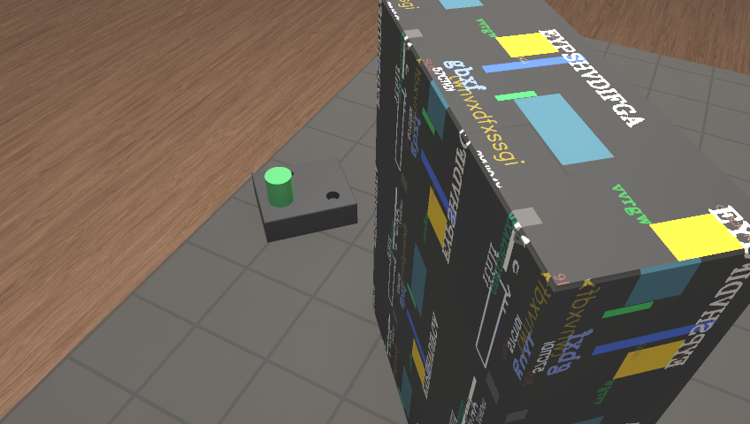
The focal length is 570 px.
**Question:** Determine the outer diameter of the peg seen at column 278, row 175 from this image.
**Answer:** 1.7 cm

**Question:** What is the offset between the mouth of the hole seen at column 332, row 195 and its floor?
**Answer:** 0.6 cm

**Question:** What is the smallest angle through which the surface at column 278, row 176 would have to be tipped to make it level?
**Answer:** 0°

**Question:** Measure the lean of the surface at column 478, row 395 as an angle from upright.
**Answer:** 0°

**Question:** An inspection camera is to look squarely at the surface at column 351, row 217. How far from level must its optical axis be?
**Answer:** 0°

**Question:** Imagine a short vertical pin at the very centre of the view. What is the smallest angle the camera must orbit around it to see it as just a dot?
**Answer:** 46°

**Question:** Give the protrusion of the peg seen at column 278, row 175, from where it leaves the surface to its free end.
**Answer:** 2.0 cm

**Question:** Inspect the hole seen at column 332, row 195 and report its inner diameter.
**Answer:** 0.9 cm

